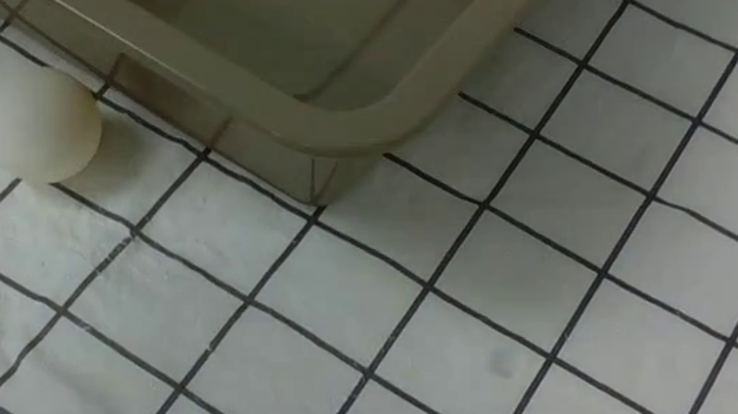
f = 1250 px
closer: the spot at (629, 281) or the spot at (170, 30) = spot at (170, 30)
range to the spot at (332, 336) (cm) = 41.7
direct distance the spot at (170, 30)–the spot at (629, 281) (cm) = 18.4
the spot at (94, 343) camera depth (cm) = 40.8
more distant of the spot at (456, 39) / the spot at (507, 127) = spot at (507, 127)
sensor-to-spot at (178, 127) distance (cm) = 45.6
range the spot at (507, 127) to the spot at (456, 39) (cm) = 10.1
